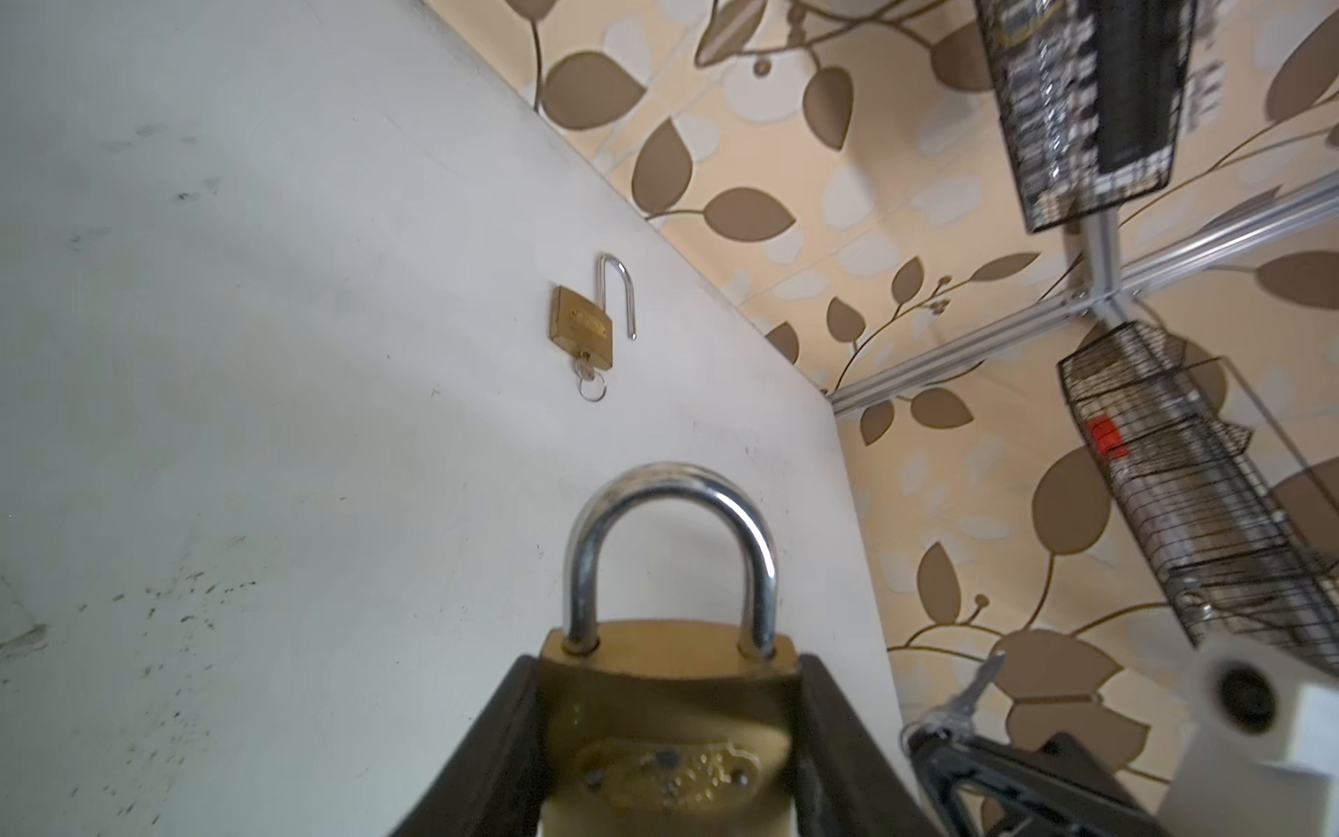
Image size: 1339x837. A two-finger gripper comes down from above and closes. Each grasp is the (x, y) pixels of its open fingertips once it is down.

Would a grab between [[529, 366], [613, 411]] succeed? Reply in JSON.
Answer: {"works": false, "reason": "misses"}

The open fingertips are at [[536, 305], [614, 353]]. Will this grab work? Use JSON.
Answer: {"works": true}

